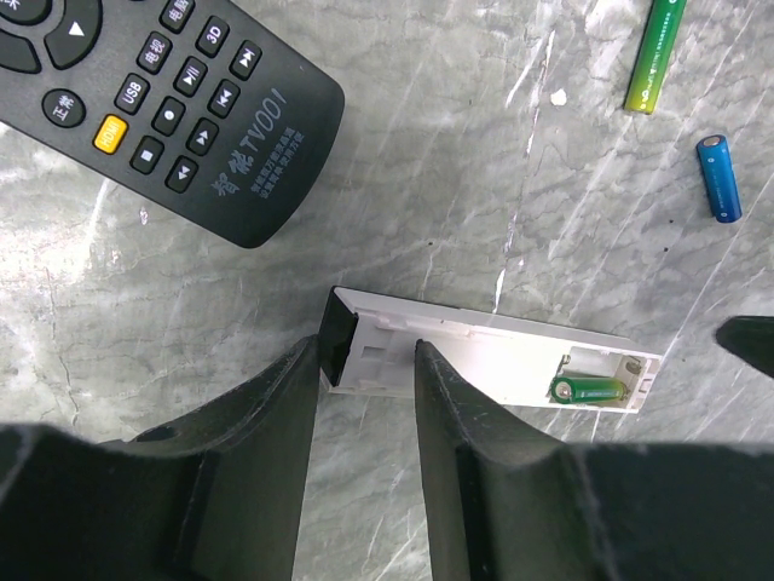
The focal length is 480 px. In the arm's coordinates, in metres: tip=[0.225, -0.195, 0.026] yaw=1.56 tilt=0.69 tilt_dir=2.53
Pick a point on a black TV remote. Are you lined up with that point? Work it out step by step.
Black TV remote: pixel (169, 97)
Going straight down, the gripper lands at: (366, 349)
Offset right in the image ≈ -0.049 m
Offset up in the image ≈ 0.071 m
Image right, in the arm's axes = (cos(yaw), sin(yaw)) = (cos(1.56), sin(1.56)) = (0.011, 1.000)
Image up, in the arm's axes = (-sin(yaw), cos(yaw)) = (-1.000, 0.011)
Move = offset right * image right + offset up * image up = -0.049 * (0.011, 1.000) + 0.071 * (-1.000, 0.011) = (-0.072, -0.048) m
Target = tip + move = (0.225, -0.195) + (-0.072, -0.048) = (0.153, -0.243) m
Length of the move = sqrt((-0.072)^2 + (-0.048)^2) = 0.087 m
Lined up (within 0.02 m)? 0.087 >= 0.02, so no
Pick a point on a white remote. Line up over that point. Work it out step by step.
White remote: pixel (484, 357)
Going straight down, the gripper lands at: (366, 349)
Offset right in the image ≈ 0.042 m
Offset up in the image ≈ -0.009 m
Image right, in the arm's axes = (cos(yaw), sin(yaw)) = (cos(1.56), sin(1.56)) = (0.011, 1.000)
Image up, in the arm's axes = (-sin(yaw), cos(yaw)) = (-1.000, 0.011)
Move = offset right * image right + offset up * image up = 0.042 * (0.011, 1.000) + (-0.009) * (-1.000, 0.011) = (0.009, 0.042) m
Target = tip + move = (0.225, -0.195) + (0.009, 0.042) = (0.234, -0.153) m
Length of the move = sqrt(0.009^2 + 0.042^2) = 0.043 m
Lined up before moving (within 0.02 m)? 0.043 >= 0.02, so no
